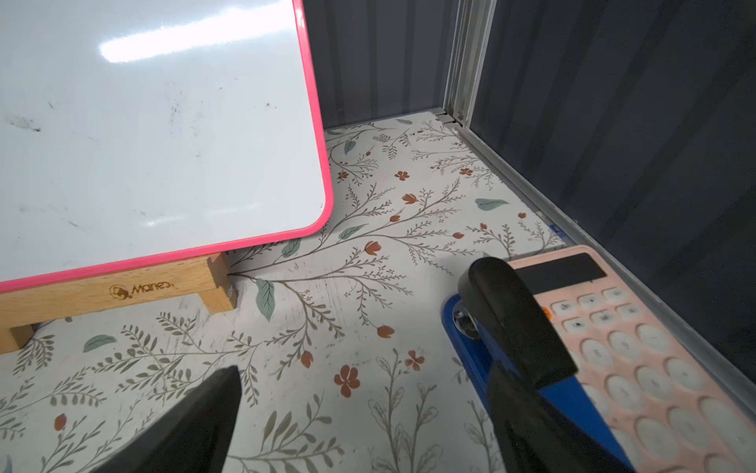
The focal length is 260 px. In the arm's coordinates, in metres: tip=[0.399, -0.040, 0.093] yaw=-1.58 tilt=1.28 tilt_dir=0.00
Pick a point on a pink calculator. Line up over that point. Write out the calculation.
Pink calculator: pixel (638, 340)
Spot straight below the gripper: (375, 437)
Offset right in the image ~ 0.165 m
Offset up in the image ~ 0.043 m
Image right, in the arm's axes = (cos(yaw), sin(yaw)) = (cos(-1.58), sin(-1.58)) = (-0.009, -1.000)
Image up, in the arm's axes = (-sin(yaw), cos(yaw)) = (1.000, -0.009)
Move = offset right * image right + offset up * image up = 0.165 * (-0.009, -1.000) + 0.043 * (1.000, -0.009) = (0.042, -0.165) m
Goal = tip + move = (0.399, -0.040) + (0.042, -0.165) = (0.441, -0.205) m
Length of the move = sqrt(0.042**2 + (-0.165)**2) = 0.170 m
Lined up before moving (within 0.02 m)? 0.170 >= 0.02, so no
